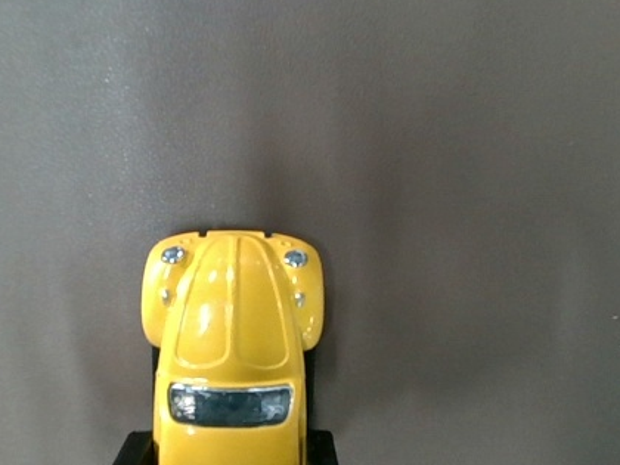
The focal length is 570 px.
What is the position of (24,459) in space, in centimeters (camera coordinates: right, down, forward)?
(-8.6, 6.8, 16.3)

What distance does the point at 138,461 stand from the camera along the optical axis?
13.8cm

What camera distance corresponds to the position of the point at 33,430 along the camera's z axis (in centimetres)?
16.1

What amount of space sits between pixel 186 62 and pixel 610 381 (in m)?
0.153

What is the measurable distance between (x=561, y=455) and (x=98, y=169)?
161 millimetres

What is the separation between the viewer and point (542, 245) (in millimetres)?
165

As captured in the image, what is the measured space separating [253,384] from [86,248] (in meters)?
0.062

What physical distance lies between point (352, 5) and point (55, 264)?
105mm

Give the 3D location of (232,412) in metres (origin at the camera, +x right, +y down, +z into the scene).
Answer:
(-0.018, 0.041, 0.129)

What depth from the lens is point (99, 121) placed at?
147 mm

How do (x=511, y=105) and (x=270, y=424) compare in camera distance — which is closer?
(x=270, y=424)

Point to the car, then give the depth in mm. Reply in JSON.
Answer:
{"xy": [235, 394], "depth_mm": 129}

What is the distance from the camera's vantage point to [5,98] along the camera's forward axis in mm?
144

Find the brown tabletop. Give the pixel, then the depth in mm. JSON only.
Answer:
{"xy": [496, 107], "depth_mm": 157}

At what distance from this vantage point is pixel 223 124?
150mm

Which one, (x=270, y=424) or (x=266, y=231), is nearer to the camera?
(x=270, y=424)

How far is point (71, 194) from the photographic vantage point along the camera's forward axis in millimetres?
150

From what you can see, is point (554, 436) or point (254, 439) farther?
point (554, 436)

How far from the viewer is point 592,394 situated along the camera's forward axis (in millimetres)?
176
